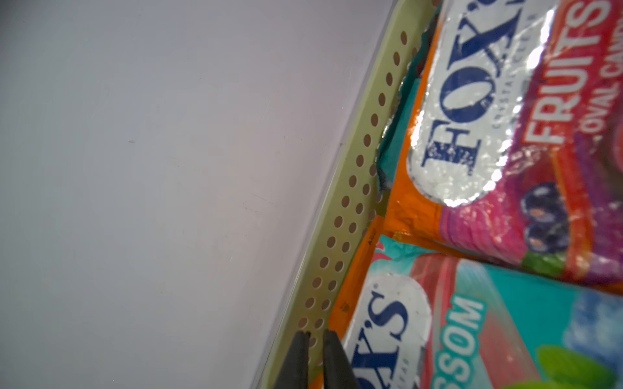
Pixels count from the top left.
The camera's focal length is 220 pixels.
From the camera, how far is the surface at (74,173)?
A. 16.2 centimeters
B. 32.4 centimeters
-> A. 16.2 centimeters
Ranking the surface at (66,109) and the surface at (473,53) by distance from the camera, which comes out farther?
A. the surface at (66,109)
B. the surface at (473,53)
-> A. the surface at (66,109)
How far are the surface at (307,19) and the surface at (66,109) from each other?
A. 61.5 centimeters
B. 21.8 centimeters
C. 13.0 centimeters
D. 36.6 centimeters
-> B. 21.8 centimeters
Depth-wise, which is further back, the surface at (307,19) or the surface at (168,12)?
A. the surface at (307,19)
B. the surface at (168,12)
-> A. the surface at (307,19)
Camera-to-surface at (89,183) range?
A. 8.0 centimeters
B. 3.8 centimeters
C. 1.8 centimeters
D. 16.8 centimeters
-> D. 16.8 centimeters
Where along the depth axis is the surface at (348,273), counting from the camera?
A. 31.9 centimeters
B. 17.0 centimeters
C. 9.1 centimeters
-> B. 17.0 centimeters
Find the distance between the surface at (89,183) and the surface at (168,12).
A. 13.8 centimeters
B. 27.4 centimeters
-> A. 13.8 centimeters
